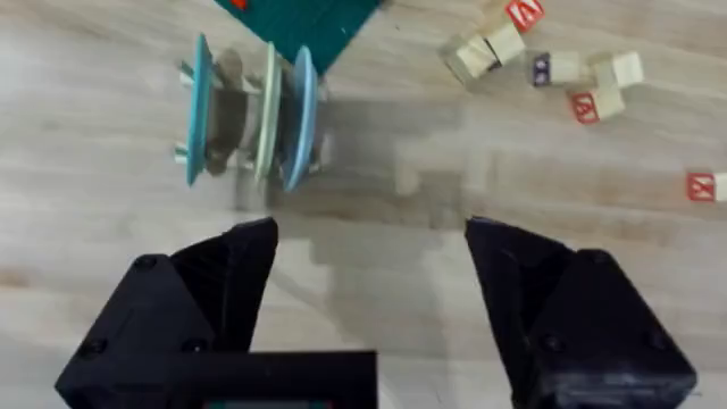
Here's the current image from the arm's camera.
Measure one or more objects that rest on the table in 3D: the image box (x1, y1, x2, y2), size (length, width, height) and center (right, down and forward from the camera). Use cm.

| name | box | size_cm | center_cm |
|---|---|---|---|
| wooden letter block | [443, 34, 499, 84] | [3.9, 3.4, 3.1] | [10.0, -13.8, 39.5] |
| wooden letter block | [533, 52, 590, 87] | [6.6, 3.0, 3.2] | [20.6, -13.3, 41.2] |
| wooden letter block | [590, 52, 644, 89] | [3.8, 3.4, 3.2] | [25.6, -13.7, 41.9] |
| wooden letter block | [570, 87, 625, 124] | [3.4, 3.4, 3.1] | [23.7, -10.3, 41.9] |

